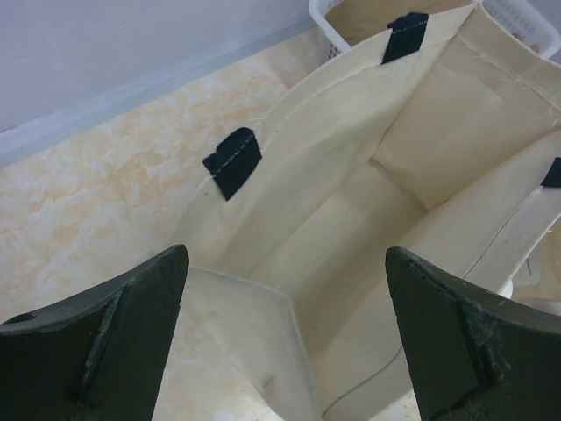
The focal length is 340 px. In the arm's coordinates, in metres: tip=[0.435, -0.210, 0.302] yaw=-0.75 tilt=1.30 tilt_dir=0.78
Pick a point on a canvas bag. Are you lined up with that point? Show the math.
Canvas bag: pixel (425, 151)
Where the gripper would land if it went straight down: (259, 325)
Error right in the picture: about 0.186 m
Error up in the picture: about 0.187 m
Picture right, in the arm's axes = (cos(yaw), sin(yaw)) = (cos(-0.75), sin(-0.75)) = (0.732, -0.682)
Picture up, in the arm's axes = (-sin(yaw), cos(yaw)) = (0.682, 0.732)
Move = error right * picture right + error up * picture up = 0.186 * (0.732, -0.682) + 0.187 * (0.682, 0.732) = (0.264, 0.010) m
Goal = tip + move = (0.435, -0.210) + (0.264, 0.010) = (0.699, -0.200) m
Length of the move = sqrt(0.264^2 + 0.010^2) = 0.264 m
Lined up (within 0.02 m)? 0.264 >= 0.02, so no
